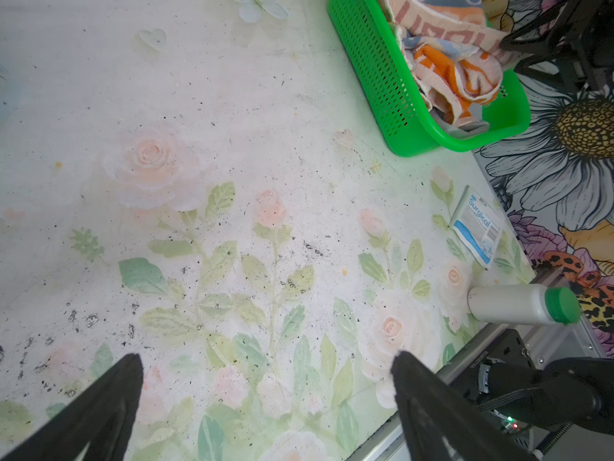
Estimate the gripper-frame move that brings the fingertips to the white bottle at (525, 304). right 33.8 centimetres, down 15.4 centimetres and forward 19.1 centimetres
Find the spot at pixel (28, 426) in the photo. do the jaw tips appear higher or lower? higher
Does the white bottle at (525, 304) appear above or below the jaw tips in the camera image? above
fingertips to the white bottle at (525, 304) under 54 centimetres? yep
